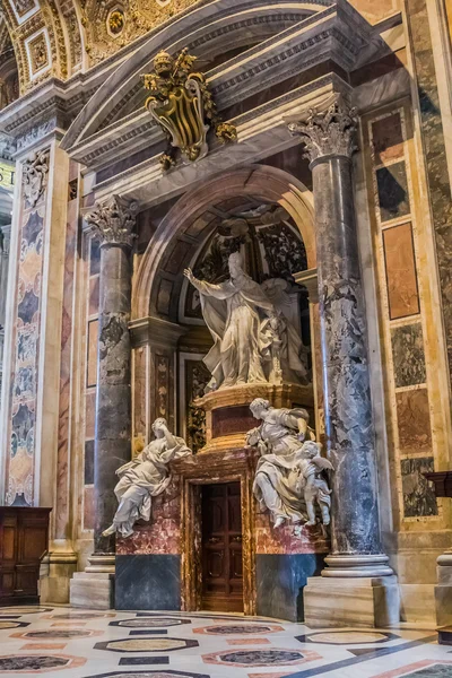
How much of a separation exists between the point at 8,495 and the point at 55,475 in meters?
0.96

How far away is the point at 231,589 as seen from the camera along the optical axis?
30.7 feet

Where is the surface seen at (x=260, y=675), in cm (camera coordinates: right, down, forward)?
(22, 217, 488)

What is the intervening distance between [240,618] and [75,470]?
14.0 ft

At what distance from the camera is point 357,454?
26.8ft

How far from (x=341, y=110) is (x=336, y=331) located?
2744mm

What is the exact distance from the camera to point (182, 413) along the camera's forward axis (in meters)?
11.6

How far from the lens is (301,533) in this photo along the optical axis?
8234 millimetres

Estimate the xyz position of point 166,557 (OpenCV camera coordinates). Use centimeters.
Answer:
(-74, 274, 950)

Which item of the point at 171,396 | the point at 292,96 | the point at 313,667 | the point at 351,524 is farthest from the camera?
the point at 171,396

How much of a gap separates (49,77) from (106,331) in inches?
203

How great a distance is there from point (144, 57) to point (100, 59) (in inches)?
73.4

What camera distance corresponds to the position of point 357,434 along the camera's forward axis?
8.23 meters

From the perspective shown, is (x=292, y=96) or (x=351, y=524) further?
(x=292, y=96)

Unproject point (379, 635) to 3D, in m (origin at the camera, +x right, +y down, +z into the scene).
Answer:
(1.38, 2.67, 6.81)

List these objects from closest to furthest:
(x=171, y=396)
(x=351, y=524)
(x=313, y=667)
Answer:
(x=313, y=667) < (x=351, y=524) < (x=171, y=396)

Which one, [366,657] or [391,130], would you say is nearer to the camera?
[366,657]

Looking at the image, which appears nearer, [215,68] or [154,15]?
[215,68]

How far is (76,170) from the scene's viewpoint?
42.4 feet

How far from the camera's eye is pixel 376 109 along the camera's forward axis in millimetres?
9359

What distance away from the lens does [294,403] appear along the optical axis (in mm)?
9961

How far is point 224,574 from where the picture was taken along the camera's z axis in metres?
9.46

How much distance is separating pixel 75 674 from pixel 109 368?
6.16 meters
